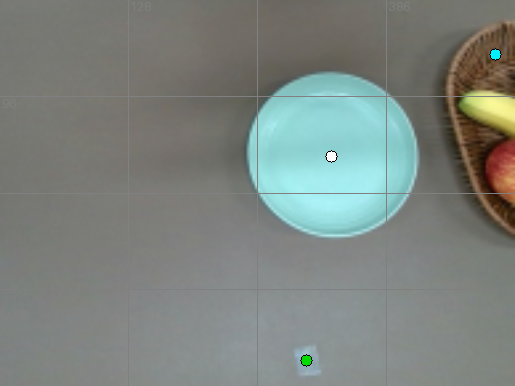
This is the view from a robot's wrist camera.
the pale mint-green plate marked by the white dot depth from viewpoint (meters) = 0.551
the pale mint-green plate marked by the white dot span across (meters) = 0.199
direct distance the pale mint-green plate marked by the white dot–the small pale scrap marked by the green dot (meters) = 0.235
